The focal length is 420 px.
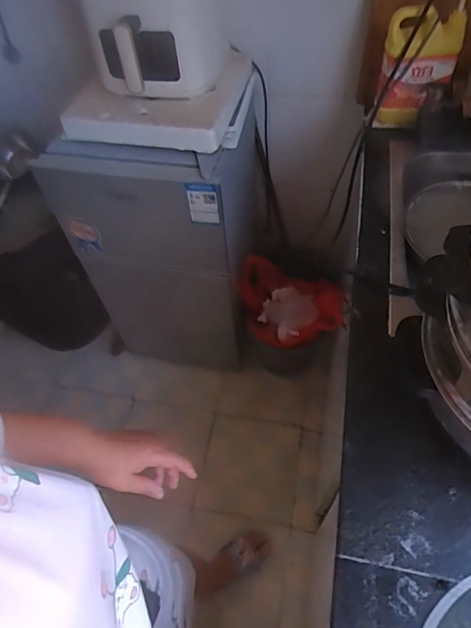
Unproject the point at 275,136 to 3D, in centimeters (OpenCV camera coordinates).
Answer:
(12.1, -53.4, 127.6)

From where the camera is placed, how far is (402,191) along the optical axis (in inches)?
36.76

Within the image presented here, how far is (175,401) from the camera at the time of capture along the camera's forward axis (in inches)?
59.51

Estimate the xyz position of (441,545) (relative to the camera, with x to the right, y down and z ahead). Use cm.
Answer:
(24.5, 27.6, 50.7)

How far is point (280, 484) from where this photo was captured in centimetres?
130.7

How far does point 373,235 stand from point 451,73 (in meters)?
0.446

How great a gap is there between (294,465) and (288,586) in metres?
0.320

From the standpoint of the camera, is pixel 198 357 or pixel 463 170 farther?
pixel 198 357

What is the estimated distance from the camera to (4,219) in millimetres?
1131

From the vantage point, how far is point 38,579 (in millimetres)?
243

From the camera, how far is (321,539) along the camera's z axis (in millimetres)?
1181

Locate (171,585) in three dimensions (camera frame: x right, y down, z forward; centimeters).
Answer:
(-10.2, 43.3, 67.7)

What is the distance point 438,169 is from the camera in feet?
3.083

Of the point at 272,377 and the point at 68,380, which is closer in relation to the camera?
the point at 272,377

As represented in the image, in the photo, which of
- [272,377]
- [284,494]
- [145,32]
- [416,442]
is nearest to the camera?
[416,442]

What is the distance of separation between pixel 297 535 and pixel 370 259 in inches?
33.96

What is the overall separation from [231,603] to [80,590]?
3.498 ft

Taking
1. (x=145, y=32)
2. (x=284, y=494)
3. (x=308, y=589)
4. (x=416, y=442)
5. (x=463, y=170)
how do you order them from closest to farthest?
(x=416, y=442), (x=145, y=32), (x=463, y=170), (x=308, y=589), (x=284, y=494)

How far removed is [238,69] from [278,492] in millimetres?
1169

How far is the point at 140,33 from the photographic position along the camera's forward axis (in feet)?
2.782

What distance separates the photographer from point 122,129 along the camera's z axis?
2.879 feet

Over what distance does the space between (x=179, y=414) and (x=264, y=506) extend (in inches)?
16.61

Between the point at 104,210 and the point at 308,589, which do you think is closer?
the point at 104,210
